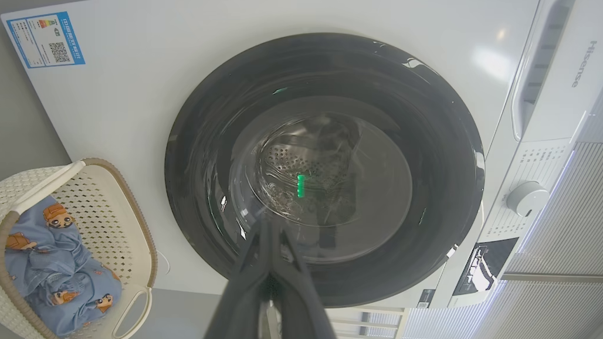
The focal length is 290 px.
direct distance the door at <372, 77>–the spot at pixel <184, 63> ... 23.6 cm
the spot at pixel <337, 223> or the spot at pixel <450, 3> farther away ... The spot at pixel <337, 223>
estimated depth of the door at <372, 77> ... 34.3 cm
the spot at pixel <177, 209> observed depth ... 45.9 cm
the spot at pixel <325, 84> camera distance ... 35.8 cm
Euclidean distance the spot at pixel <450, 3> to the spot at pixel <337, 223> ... 36.7 cm
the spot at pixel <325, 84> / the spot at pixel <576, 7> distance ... 27.5 cm
